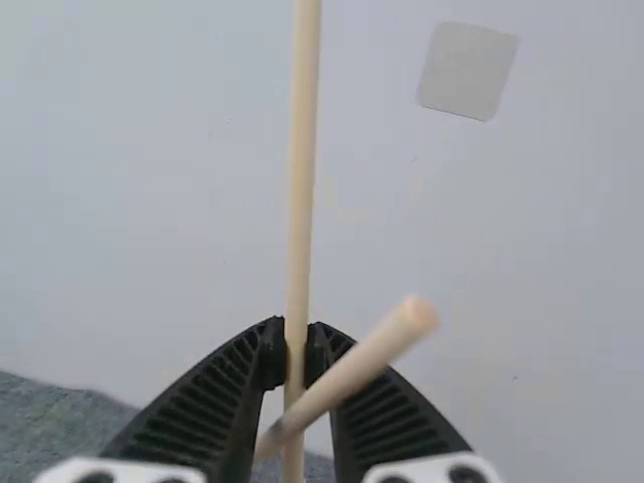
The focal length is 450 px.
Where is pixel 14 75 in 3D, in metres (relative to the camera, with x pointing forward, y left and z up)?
(0.389, 0.273, 0.143)

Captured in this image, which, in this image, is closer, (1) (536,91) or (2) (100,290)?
(1) (536,91)

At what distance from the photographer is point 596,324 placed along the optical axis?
0.37m

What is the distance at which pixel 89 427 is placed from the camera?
1.500ft

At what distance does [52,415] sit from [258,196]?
322 millimetres

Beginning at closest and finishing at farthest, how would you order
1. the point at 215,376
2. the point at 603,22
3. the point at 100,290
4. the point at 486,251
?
the point at 215,376
the point at 603,22
the point at 486,251
the point at 100,290

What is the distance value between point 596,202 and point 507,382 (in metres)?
0.17

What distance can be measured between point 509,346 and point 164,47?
14.56 inches

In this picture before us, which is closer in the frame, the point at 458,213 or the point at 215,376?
the point at 215,376

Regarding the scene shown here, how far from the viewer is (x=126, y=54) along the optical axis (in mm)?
360

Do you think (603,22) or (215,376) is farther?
(603,22)

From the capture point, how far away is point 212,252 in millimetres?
410

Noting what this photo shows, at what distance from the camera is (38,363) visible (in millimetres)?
503

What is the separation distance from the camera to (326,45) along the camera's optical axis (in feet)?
1.08

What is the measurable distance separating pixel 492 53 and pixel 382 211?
13.6 centimetres

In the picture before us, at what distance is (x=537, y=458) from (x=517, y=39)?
0.36 metres

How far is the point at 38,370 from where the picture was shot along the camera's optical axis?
50.6 cm

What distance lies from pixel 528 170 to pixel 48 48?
1.291 ft

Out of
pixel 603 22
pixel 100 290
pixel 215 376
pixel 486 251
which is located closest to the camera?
pixel 215 376

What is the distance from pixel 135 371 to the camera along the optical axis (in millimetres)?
479

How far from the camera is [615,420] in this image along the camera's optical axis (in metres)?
0.39

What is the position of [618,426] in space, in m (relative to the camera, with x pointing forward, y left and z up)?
(0.391, -0.247, -0.159)

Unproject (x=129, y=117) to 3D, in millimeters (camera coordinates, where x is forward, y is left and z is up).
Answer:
(379, 168, 104)
